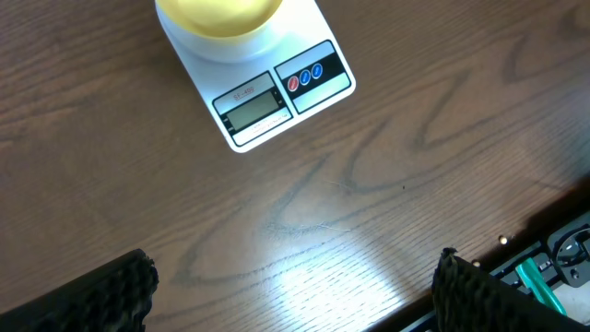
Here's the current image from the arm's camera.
If I'm looking through this camera, how far away is the point at [401, 177]?
[A] 15.9 centimetres
[B] 34.4 centimetres
[B]
Tell me the distance between the camera and the point at [11, 216].
[A] 8.6 centimetres
[B] 4.5 centimetres
[C] 16.4 centimetres
[D] 31.1 centimetres
[D]
Is the point at [79, 44] or the point at [135, 270] the nearer one?
[A] the point at [79, 44]
[B] the point at [135, 270]
[B]
How far back from the lens is the point at [215, 248]?
[A] 5.6 centimetres
[B] 32.8 centimetres
[C] 18.2 centimetres
[D] 10.1 centimetres
[B]
